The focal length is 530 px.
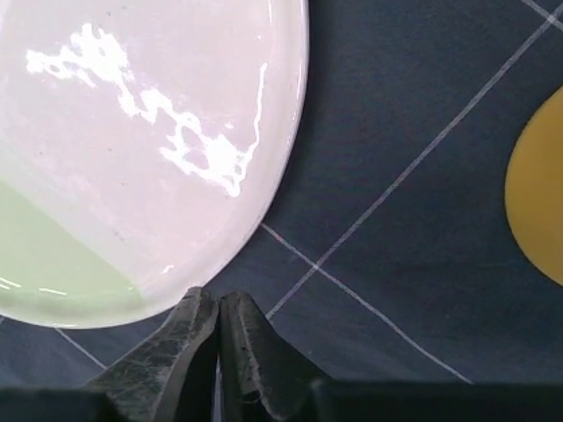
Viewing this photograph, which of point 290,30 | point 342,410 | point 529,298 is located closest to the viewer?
point 342,410

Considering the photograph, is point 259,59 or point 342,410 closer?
point 342,410

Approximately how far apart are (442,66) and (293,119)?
0.04 meters

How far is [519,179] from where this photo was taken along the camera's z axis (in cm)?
15.9

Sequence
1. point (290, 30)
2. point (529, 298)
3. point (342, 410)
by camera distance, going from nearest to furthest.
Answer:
point (342, 410)
point (290, 30)
point (529, 298)

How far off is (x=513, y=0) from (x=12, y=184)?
0.17m

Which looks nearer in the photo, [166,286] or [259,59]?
[259,59]

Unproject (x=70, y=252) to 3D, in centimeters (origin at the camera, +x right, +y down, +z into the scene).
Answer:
(-8.2, 1.6, 19.8)

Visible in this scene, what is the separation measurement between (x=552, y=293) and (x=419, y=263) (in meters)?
0.04

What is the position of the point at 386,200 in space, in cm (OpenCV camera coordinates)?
(3.2, -0.3, 17.0)

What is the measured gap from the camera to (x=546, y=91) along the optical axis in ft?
0.49

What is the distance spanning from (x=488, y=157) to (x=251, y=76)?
0.07 meters

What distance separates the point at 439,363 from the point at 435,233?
0.163 ft

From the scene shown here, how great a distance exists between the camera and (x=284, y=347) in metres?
0.09

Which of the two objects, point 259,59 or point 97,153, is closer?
point 259,59

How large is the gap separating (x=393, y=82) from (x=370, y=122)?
1.3 cm

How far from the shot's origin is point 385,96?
15.9cm

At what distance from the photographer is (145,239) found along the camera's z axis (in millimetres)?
188

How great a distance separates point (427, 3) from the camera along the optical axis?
0.15m

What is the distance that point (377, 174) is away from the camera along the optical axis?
0.17 metres

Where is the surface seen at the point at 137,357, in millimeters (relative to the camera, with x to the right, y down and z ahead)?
(-24, 25, 87)

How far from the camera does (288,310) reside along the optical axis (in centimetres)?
19.4

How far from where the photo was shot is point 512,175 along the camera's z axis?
159 millimetres
